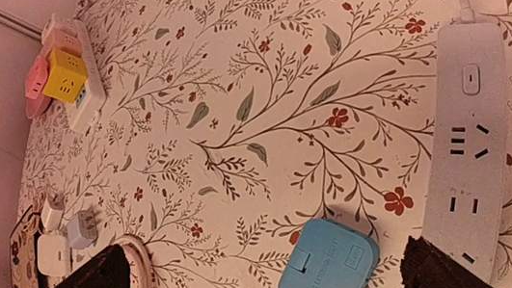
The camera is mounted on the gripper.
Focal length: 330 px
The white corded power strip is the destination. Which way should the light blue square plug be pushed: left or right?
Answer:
right
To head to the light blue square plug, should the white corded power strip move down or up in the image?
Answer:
down
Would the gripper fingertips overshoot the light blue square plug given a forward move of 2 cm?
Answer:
No.
